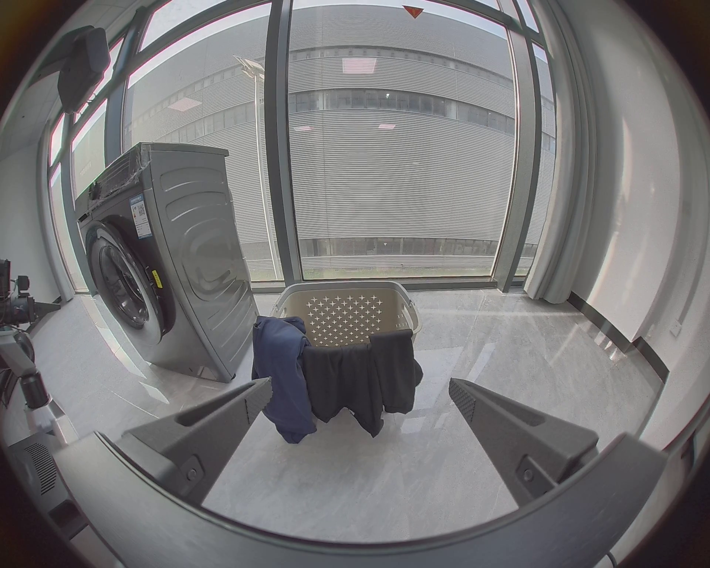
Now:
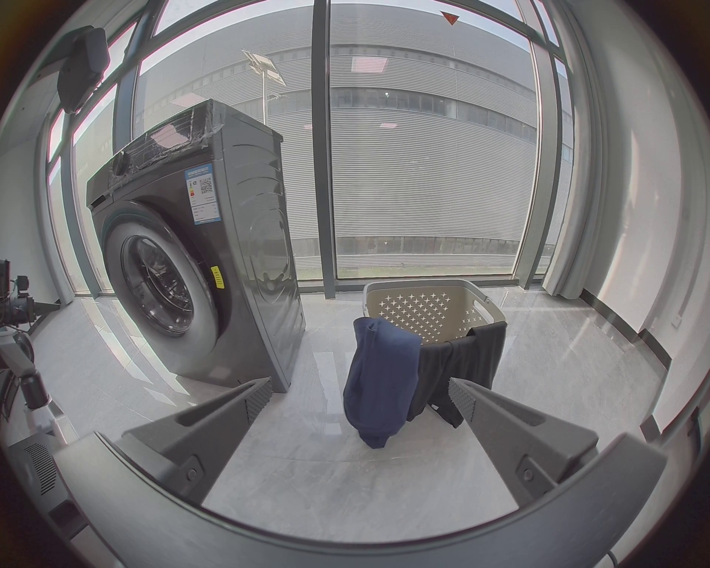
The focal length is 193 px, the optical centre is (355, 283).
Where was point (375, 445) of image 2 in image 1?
[290, 439]
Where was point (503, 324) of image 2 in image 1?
[409, 332]
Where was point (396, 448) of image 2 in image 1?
[312, 446]
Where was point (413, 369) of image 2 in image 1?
[292, 368]
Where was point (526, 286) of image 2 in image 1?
[505, 289]
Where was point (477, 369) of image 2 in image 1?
[379, 376]
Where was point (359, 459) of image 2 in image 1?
[275, 450]
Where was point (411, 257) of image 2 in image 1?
[375, 258]
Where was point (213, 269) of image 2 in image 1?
[153, 272]
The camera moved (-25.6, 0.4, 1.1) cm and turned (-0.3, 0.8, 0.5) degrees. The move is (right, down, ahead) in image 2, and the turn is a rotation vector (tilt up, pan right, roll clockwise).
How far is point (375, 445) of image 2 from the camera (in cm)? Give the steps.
In image 1: (290, 439)
Lens distortion: too large to triangulate
Depth ≈ 45.7 cm
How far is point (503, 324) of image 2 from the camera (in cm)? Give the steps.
In image 1: (409, 332)
Lens distortion: too large to triangulate
Depth ≈ 39.9 cm
